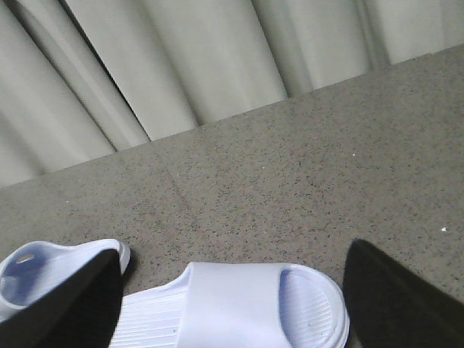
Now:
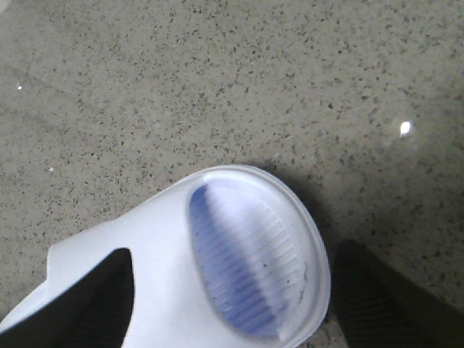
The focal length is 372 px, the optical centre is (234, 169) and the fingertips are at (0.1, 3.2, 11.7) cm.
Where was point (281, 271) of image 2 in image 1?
[318, 329]
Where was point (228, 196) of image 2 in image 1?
[300, 282]
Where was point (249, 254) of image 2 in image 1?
[302, 316]
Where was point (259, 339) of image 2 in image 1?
out of view
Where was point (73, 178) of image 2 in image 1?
[194, 240]
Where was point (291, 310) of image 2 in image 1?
[317, 347]
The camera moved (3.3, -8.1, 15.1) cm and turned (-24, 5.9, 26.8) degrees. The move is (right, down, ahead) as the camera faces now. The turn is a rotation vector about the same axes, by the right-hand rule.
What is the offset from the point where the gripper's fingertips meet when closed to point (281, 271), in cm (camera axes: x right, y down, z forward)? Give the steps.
Match in image 1: (318, 329)
Lens distortion: small
Corrected for the turn = (318, 329) rotated by (24, -5.9, -26.8) degrees = (299, 127)
Disparity in y = 127 − 271 = -144 px
Pixels from centre = 127 − 169 = -42 px
Depth = (focal length × move down − pixels from centre × move ahead) ÷ disparity = (372 × (-8.1) − (-42) × 15.1) ÷ (-144) = (-3013.2 − (-634.2)) ÷ (-144) = -2379 ÷ (-144) = 16.5 cm
Right of the camera = (x − centre x) × depth ÷ focal length = (281 − 234) × 16.5 ÷ 372 = 2.1 cm
Down from the camera = (y − centre y) × depth ÷ focal length = (271 − 169) × 16.5 ÷ 372 = 4.5 cm
Offset = (right, down, depth) − fingertips = (2.1, 4.5, 16.5) − (0.1, 3.2, 11.7) = (2.0, 1.3, 4.8) cm
Between the fingers? no
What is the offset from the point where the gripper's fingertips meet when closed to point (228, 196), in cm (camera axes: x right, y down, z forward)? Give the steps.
Match in image 1: (300, 282)
Lens distortion: small
Corrected for the turn = (300, 282) rotated by (24, -5.9, -26.8) degrees = (267, 96)
Disparity in y = 96 − 196 = -100 px
Pixels from centre = 96 − 169 = -73 px
Depth = (focal length × move down − pixels from centre × move ahead) ÷ disparity = (372 × (-8.1) − (-73) × 15.1) ÷ (-100) = (-3013.2 − (-1102.3)) ÷ (-100) = -1910.9 ÷ (-100) = 19.1 cm
Right of the camera = (x − centre x) × depth ÷ focal length = (228 − 234) × 19.1 ÷ 372 = -0.3 cm
Down from the camera = (y − centre y) × depth ÷ focal length = (196 − 169) × 19.1 ÷ 372 = 1.4 cm
Offset = (right, down, depth) − fingertips = (-0.3, 1.4, 19.1) − (0.1, 3.2, 11.7) = (-0.4, -1.8, 7.4) cm
Between the fingers? no
